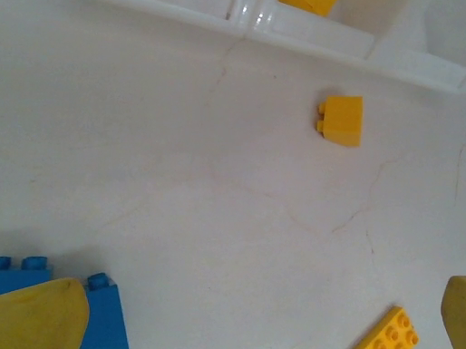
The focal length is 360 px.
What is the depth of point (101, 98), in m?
0.221
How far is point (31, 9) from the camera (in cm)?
21.2
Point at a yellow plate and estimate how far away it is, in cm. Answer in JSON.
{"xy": [383, 345], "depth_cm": 27.2}
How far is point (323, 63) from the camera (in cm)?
31.1
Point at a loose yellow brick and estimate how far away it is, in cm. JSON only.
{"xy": [341, 120], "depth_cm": 28.0}
